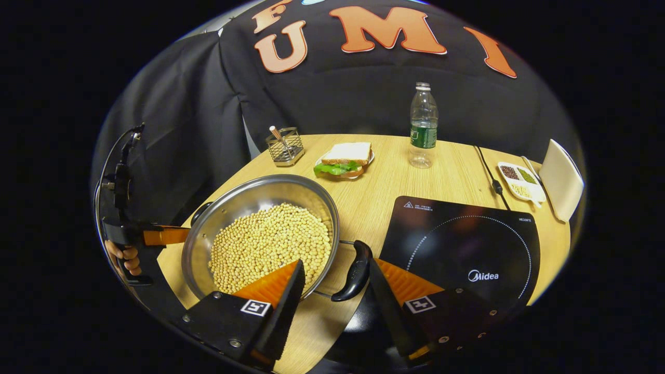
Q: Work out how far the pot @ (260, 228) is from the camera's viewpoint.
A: It's 256 millimeters away.
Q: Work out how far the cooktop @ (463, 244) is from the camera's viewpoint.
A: It's 151 millimeters away.
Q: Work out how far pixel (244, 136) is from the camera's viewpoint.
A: It's 758 millimeters away.
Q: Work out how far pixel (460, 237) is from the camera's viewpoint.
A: It's 159 millimeters away.
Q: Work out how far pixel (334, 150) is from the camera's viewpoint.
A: It's 415 millimeters away.
